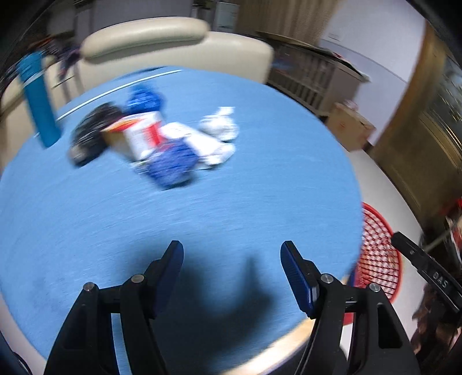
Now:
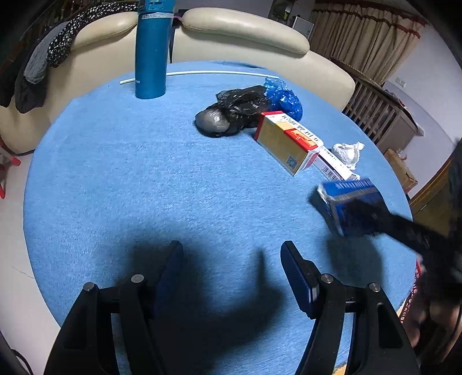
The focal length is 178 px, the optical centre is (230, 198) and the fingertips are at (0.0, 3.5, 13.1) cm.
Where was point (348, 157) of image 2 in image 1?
[214, 128]
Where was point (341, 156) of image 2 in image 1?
[208, 131]
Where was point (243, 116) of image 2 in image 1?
[92, 139]
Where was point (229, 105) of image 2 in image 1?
[78, 136]
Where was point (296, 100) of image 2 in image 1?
[147, 97]
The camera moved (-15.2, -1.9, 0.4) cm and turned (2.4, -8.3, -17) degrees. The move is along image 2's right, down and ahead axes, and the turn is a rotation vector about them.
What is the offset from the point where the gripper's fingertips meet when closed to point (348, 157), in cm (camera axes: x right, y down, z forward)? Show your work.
Match in image 1: (214, 128)
Lens distortion: too large to triangulate
Estimated depth ≈ 24.1 cm
Right of the camera ≈ 19.5 cm
Down from the camera ≈ -6.7 cm
From the fingertips = (right, down, depth) - fingertips = (19.5, -6.7, 24.1) - (0.0, 3.5, 13.1) = (19.5, -10.2, 11.0) cm
Between the fingers? no
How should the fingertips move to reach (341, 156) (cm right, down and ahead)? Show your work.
Match in image 1: (208, 131)
Lens distortion: too large to triangulate
Estimated depth ≈ 25.0 cm
Right of the camera ≈ 18.6 cm
Down from the camera ≈ -7.0 cm
From the fingertips = (right, down, depth) - fingertips = (18.6, -7.0, 25.0) - (0.0, 3.5, 13.1) = (18.6, -10.5, 11.9) cm
Between the fingers? no
